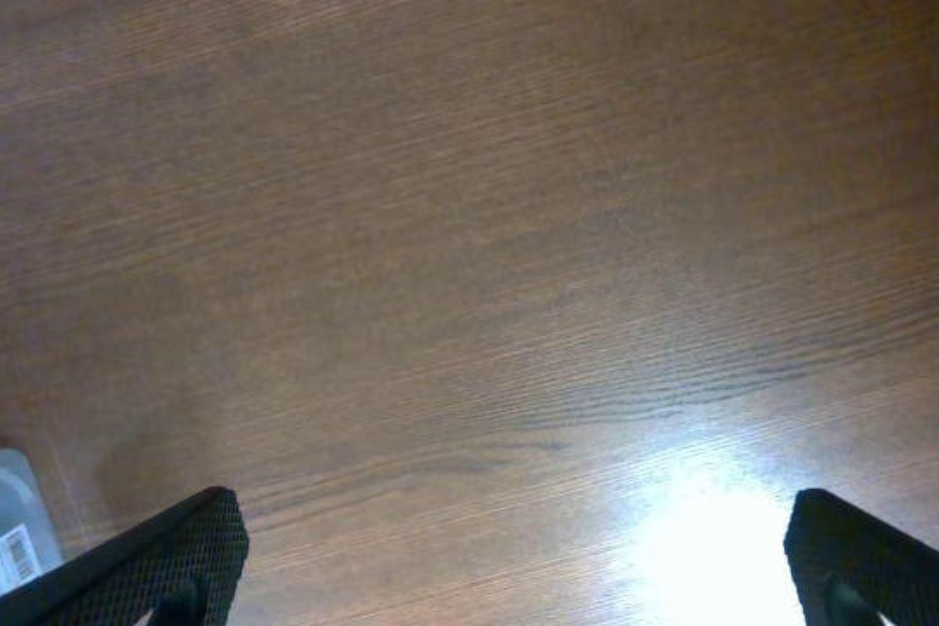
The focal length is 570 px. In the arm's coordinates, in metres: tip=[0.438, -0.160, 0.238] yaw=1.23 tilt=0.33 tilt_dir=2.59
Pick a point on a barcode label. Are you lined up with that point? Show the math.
Barcode label: at (2, 566)
Where the gripper would land: (485, 325)
Error right in the image ~ -0.257 m
Error up in the image ~ -0.122 m
Image right, in the arm's axes = (cos(yaw), sin(yaw)) = (cos(1.23), sin(1.23)) = (0.334, 0.942)
Image up, in the arm's axes = (-sin(yaw), cos(yaw)) = (-0.942, 0.334)
Move = error right * image right + error up * image up = -0.257 * (0.334, 0.942) + (-0.122) * (-0.942, 0.334) = (0.029, -0.283) m
Target = tip + move = (0.438, -0.160) + (0.029, -0.283) = (0.467, -0.443) m
Distance to move = sqrt(0.029**2 + (-0.283)**2) = 0.284 m
Lined up (within 0.02 m)? 0.284 >= 0.02, so no
